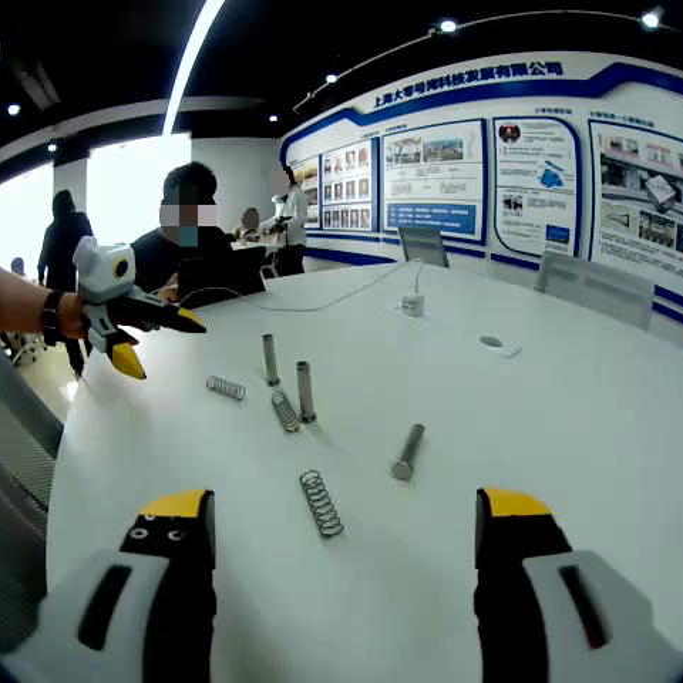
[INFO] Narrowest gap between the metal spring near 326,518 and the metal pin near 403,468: 4.9cm
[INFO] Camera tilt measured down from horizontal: 23 degrees
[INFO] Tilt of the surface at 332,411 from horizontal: 0 degrees
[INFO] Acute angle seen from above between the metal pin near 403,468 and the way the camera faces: 23 degrees
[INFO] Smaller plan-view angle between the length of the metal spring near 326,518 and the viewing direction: 21 degrees
